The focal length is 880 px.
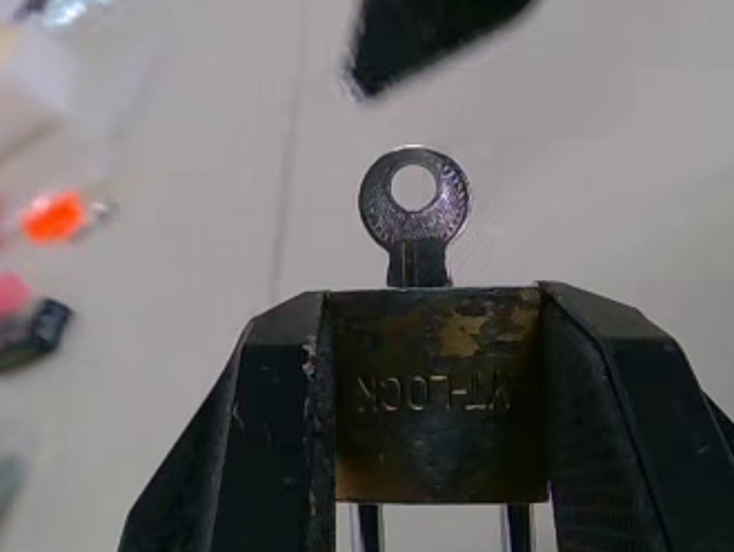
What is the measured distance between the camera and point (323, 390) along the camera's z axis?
0.270ft

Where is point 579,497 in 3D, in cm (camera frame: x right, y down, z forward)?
(1.9, 2.0, 8.0)

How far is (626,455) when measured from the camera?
0.067 meters

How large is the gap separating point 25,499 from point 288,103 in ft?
0.717

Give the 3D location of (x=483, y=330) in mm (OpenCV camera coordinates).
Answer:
(13, 6, 95)

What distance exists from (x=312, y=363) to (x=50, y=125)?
0.571m

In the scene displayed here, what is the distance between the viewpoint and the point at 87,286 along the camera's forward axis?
1.411ft

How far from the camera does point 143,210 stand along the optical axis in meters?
0.449

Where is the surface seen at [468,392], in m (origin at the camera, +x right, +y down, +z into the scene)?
(0.011, 0.013, 0.095)

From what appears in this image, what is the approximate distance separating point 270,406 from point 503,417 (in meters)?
0.032

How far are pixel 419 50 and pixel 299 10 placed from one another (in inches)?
16.09

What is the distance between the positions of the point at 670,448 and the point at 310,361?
1.20 inches

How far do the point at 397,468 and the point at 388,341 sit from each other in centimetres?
1.4

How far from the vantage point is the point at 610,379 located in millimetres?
73

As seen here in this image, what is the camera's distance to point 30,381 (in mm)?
400

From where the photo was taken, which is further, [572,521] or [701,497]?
[572,521]

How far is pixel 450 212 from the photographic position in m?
0.108

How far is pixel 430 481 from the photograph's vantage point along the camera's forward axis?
96 millimetres

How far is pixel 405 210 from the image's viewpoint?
0.359 feet
